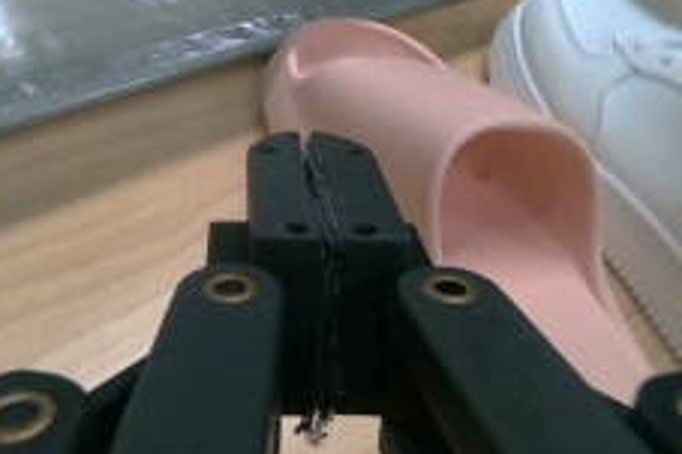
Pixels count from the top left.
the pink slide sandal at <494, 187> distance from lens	29.4 centimetres
